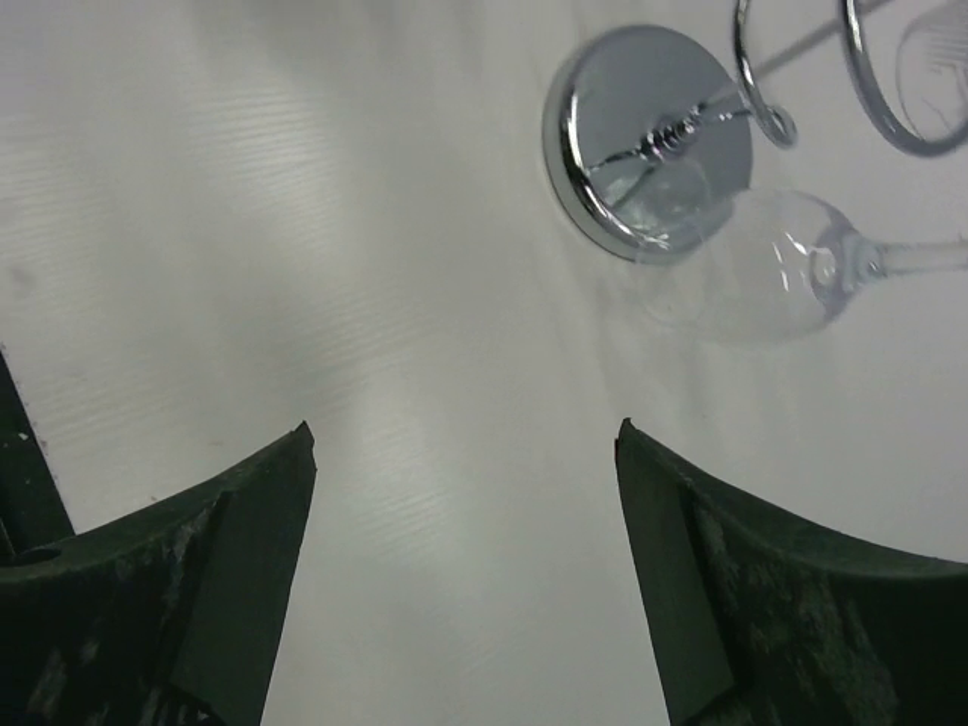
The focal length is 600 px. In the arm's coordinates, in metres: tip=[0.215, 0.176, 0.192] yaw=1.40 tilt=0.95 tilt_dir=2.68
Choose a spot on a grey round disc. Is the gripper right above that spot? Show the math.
Grey round disc: at (637, 76)
Spot straight below the gripper: (351, 410)
Error right in the image ≈ 0.168 m
Error up in the image ≈ 0.199 m
Image right, in the arm's axes = (cos(yaw), sin(yaw)) = (cos(1.40), sin(1.40)) = (0.170, 0.985)
Image up, in the arm's axes = (-sin(yaw), cos(yaw)) = (-0.985, 0.170)
Move = error right · image right + error up · image up = 0.168 · (0.170, 0.985) + 0.199 · (-0.985, 0.170) = (-0.167, 0.199) m
Goal = tip + move = (0.215, 0.176) + (-0.167, 0.199) = (0.048, 0.375) m
Length of the move = √((-0.167)² + 0.199²) = 0.260 m
Lined up (within 0.02 m)? 0.260 ≥ 0.02, so no
